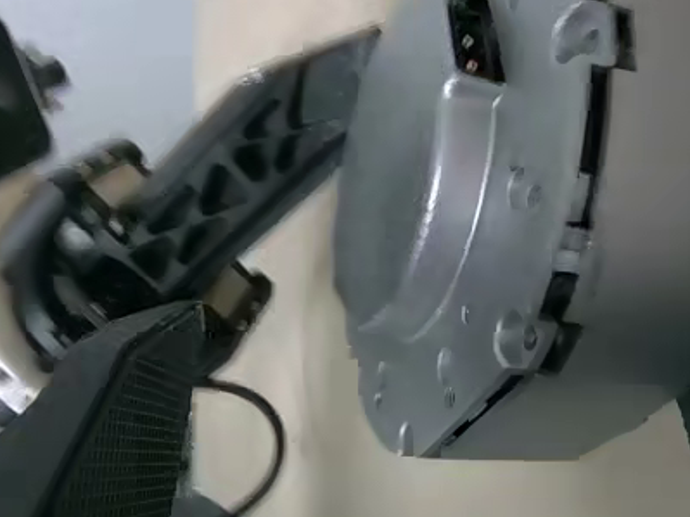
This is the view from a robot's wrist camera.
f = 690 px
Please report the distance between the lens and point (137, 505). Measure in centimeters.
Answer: 7.6 centimeters
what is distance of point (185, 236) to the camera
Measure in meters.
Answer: 0.157 meters
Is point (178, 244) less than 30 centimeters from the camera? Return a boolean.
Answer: True
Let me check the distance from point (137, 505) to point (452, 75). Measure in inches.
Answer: 2.4 inches
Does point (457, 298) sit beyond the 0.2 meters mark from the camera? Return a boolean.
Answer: False
